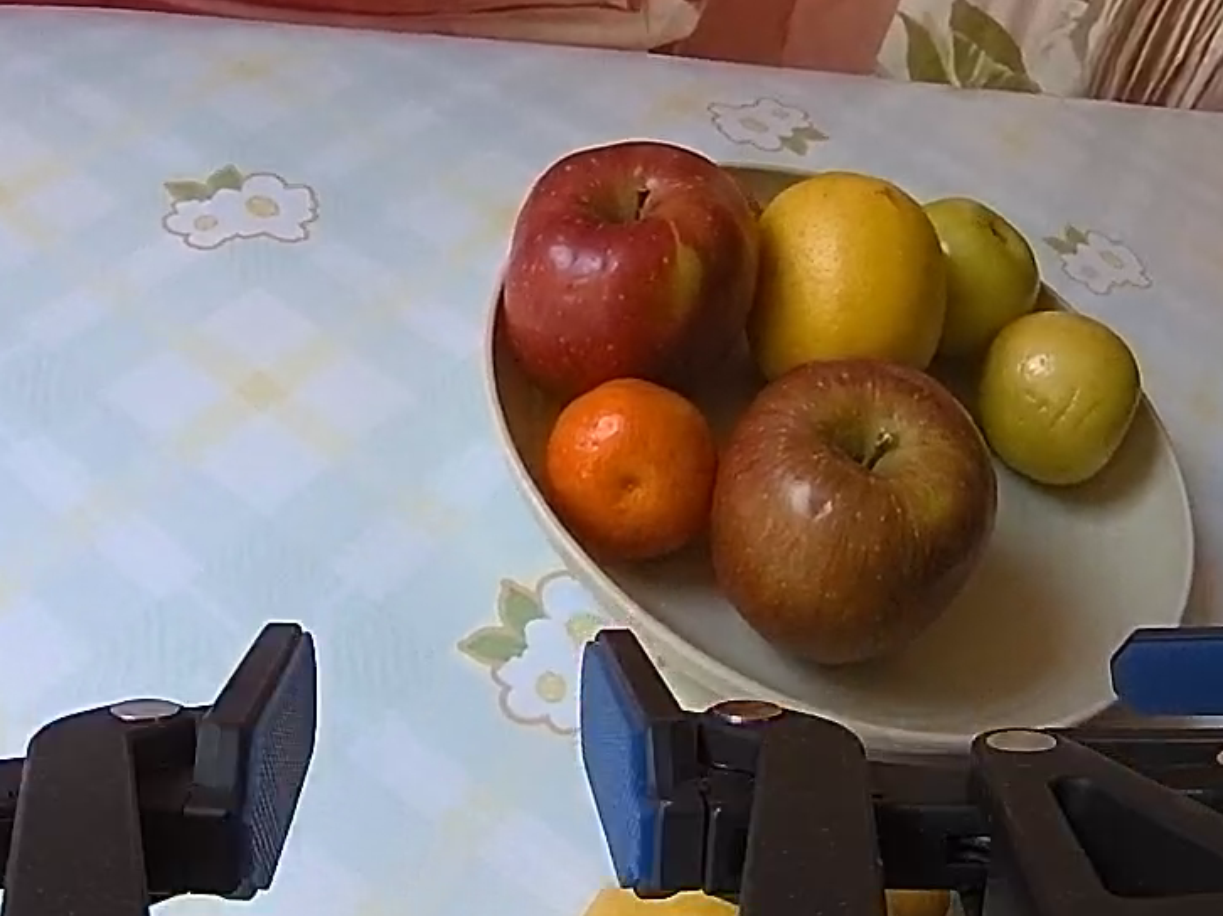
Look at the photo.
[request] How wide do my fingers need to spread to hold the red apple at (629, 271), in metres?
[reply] 0.059 m
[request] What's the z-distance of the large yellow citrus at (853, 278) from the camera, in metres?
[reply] 0.298 m
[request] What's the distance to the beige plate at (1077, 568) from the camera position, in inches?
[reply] 12.0 in
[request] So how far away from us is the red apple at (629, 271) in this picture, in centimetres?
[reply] 28.1 cm
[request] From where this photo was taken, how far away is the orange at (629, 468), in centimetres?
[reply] 26.8 cm
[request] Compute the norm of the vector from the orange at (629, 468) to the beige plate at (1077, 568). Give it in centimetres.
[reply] 14.0 cm
